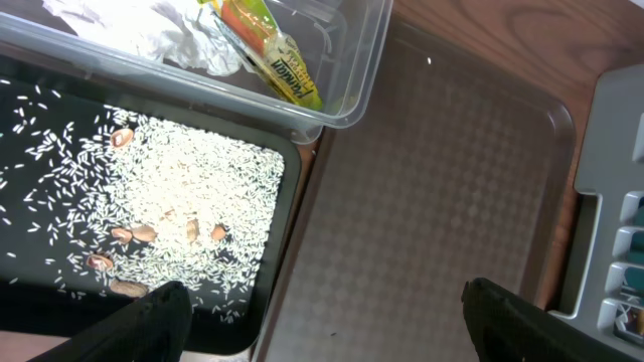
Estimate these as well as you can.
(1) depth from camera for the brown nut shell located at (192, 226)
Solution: 292 mm.
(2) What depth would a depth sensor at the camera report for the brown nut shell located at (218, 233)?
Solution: 298 mm.
